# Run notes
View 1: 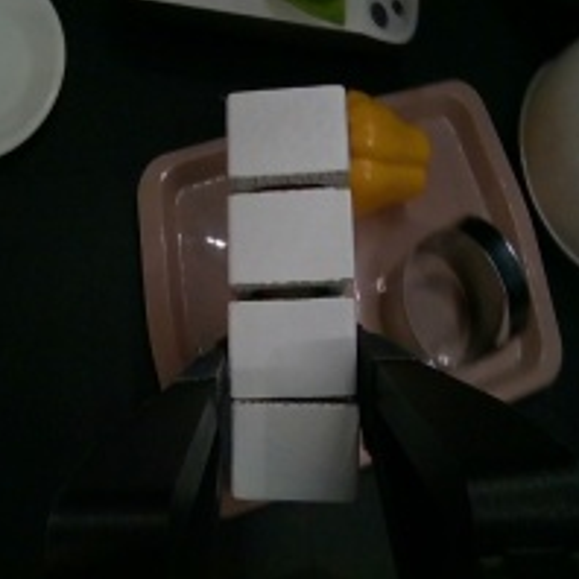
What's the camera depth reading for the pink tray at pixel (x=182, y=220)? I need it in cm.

It's about 25.9cm away.

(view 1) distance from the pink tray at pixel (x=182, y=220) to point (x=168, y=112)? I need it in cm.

Straight line: 5.4cm.

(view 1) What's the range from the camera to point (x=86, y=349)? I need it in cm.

It's roughly 23.5cm from the lens.

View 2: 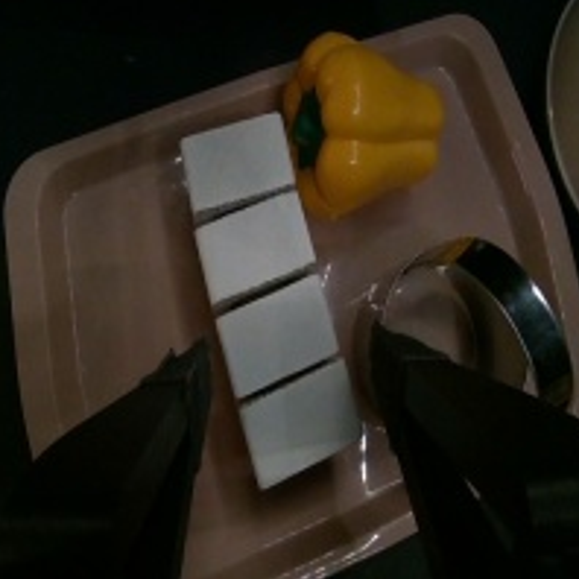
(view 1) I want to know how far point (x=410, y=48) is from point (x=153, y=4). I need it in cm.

Around 16.8cm.

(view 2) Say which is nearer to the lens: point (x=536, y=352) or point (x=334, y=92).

Point (x=536, y=352) is the nearer one.

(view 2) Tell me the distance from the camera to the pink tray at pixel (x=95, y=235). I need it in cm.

Maybe 18.4cm.

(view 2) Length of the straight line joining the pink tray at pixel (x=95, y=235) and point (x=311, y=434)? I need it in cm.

I'd say 10.5cm.

